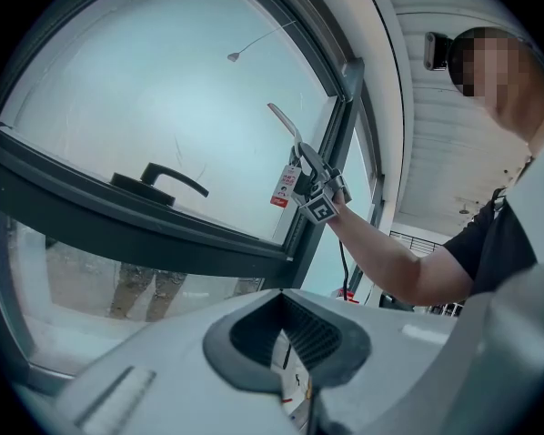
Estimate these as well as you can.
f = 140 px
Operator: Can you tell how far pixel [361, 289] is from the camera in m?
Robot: 2.396
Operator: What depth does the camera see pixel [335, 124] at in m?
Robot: 0.475
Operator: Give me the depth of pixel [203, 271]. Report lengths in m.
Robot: 0.256
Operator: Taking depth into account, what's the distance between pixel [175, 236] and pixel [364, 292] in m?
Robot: 3.409
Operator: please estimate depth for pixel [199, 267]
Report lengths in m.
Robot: 0.249
